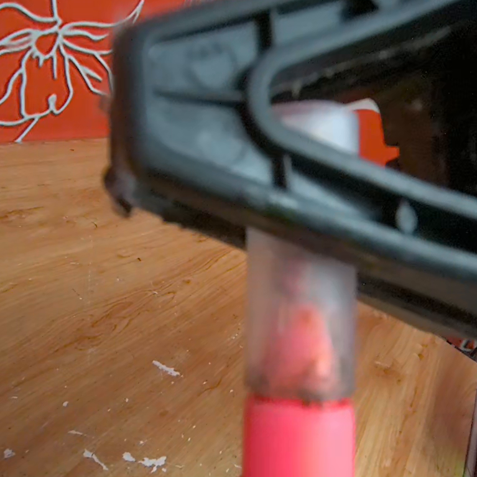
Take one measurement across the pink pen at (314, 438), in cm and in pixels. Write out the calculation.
Real size ≈ 1.4 cm
Endpoints: (243, 437), (354, 439)
Apparent size = sqrt((354 - 243)^2 + (439 - 437)^2) = 111 px
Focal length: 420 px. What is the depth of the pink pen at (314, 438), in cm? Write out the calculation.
Distance from the camera = focal length * real size / apparent size = 420 * 1.4 / 111 = 5.3 cm
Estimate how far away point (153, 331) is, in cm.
43.1
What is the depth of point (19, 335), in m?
0.366
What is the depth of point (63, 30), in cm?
61.9
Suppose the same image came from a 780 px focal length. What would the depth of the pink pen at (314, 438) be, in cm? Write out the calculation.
Distance from the camera = focal length * real size / apparent size = 780 * 1.4 / 111 = 9.8 cm
